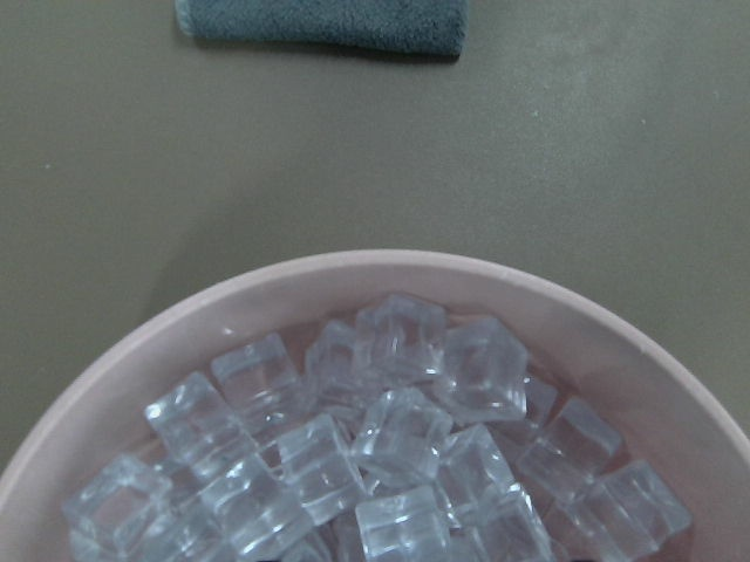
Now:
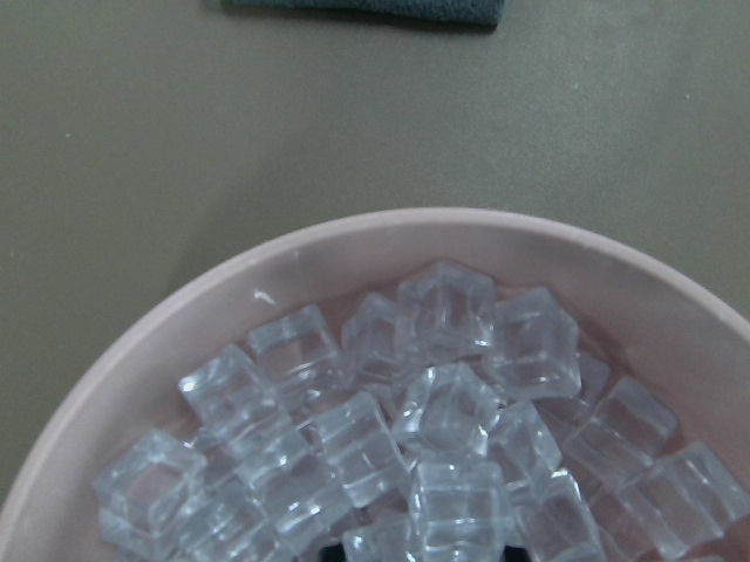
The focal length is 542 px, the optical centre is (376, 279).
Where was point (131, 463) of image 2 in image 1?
[101, 486]
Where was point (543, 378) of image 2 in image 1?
[492, 404]
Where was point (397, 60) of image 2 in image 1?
[364, 89]
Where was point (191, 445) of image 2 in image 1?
[160, 467]
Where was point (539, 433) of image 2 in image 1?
[491, 453]
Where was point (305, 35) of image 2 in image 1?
[275, 66]
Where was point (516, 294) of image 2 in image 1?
[465, 321]
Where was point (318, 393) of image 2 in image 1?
[281, 416]
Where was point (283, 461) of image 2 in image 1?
[246, 486]
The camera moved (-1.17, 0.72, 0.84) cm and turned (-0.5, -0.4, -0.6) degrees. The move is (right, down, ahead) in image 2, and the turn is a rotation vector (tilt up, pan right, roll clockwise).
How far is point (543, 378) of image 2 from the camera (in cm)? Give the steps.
Match in image 1: (492, 404)
Lens distortion: small
Without the rotation = (492, 404) rotated by (0.5, 0.4, 0.6) degrees = (494, 400)
Disparity in x = 494 − 543 = -49 px
Pixels from centre = 494 − 376 = 118 px
Depth = (focal length × move right − pixels from centre × move ahead) ÷ disparity = (542 × (-1.17) − 118 × 0.84) ÷ (-49) = (-634.14 − 99.12) ÷ (-49) = -733.26 ÷ (-49) = 15.0 cm
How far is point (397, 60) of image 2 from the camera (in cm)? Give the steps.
Match in image 1: (364, 89)
Lens distortion: small
Without the rotation = (364, 89) rotated by (0.5, 0.4, 0.6) degrees = (370, 84)
Disparity in x = 370 − 397 = -27 px
Pixels from centre = 370 − 376 = -6 px
Depth = (focal length × move right − pixels from centre × move ahead) ÷ disparity = (542 × (-1.17) − (-6) × 0.84) ÷ (-27) = (-634.14 − (-5.04)) ÷ (-27) = -629.1 ÷ (-27) = 23.3 cm
